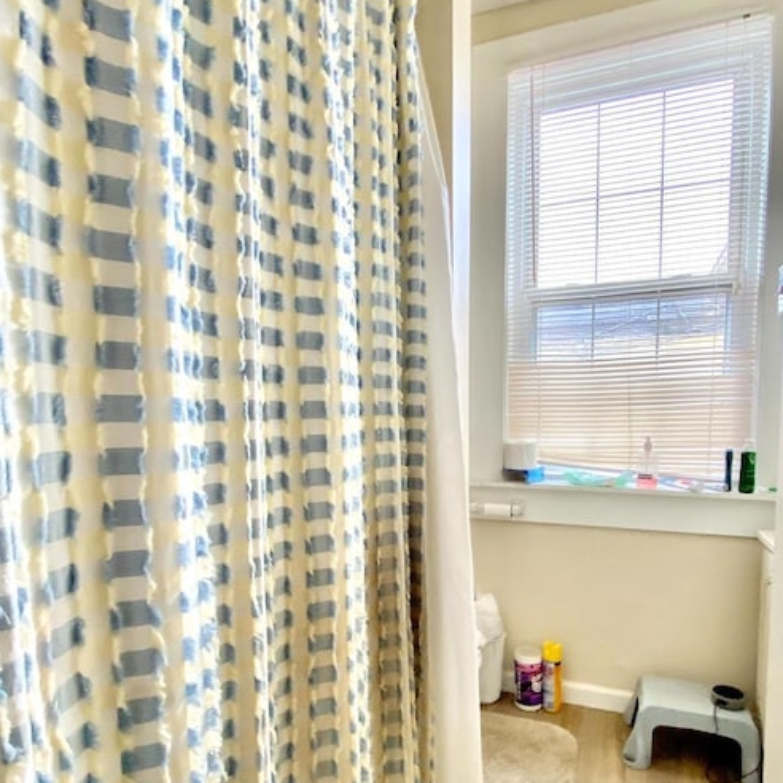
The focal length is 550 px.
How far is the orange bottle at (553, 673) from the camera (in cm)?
207.4
